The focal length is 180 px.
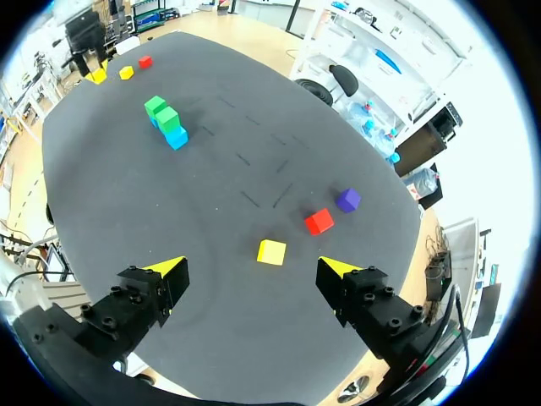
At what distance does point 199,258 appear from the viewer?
0.779ft

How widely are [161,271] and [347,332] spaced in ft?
1.137

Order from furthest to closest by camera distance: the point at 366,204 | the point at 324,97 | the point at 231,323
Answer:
the point at 324,97, the point at 366,204, the point at 231,323

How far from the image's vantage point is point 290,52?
1.850 meters

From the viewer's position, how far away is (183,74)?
0.356 meters

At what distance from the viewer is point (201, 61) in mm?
389

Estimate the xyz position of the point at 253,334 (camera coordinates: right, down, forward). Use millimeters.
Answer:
(-8, 210, 213)

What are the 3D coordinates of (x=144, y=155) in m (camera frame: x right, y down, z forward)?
(-0.206, -0.075, 0.269)

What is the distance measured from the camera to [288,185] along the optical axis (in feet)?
0.996

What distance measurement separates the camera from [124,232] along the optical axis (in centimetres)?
22.2

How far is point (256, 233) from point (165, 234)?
0.139 metres

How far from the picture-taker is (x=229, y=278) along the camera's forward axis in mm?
237

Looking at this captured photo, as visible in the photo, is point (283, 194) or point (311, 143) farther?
point (311, 143)

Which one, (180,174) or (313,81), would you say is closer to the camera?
(180,174)

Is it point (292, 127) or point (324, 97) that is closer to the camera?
point (292, 127)

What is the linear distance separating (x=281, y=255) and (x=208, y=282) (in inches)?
4.37

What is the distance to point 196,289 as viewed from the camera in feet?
0.726

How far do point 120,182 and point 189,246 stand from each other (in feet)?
0.566

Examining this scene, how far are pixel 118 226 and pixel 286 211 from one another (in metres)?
0.280

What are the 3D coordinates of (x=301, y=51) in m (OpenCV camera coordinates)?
(0.363, -1.235, 1.111)

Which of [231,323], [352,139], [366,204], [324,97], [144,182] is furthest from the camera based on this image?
[324,97]

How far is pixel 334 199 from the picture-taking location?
0.315 metres

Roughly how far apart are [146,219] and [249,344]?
25.3cm
